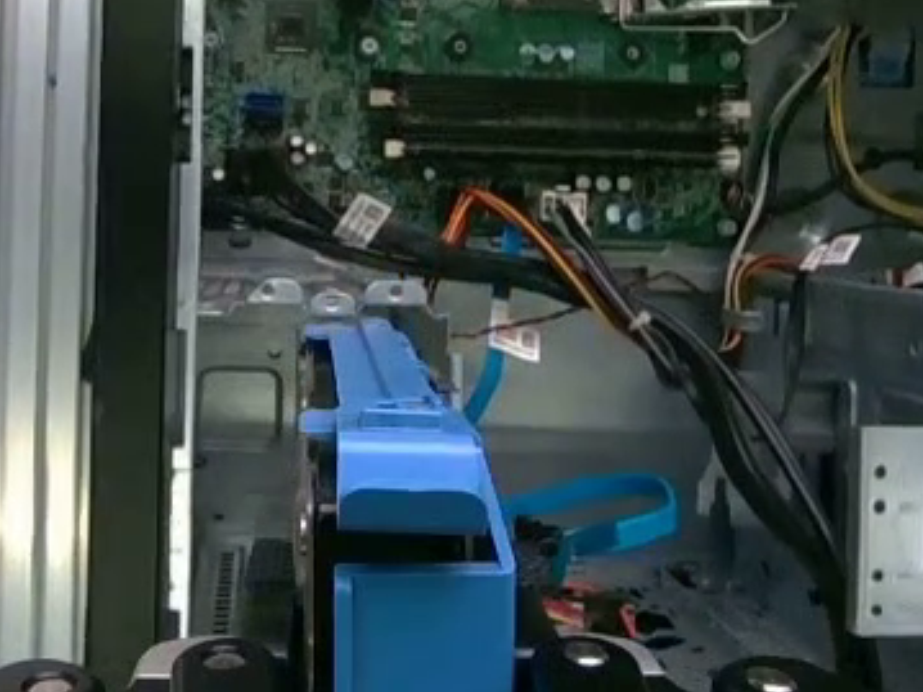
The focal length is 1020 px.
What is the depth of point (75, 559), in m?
0.44
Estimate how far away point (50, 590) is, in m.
0.44
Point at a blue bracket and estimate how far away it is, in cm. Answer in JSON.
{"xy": [420, 628], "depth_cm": 11.8}
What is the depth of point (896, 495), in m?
0.29
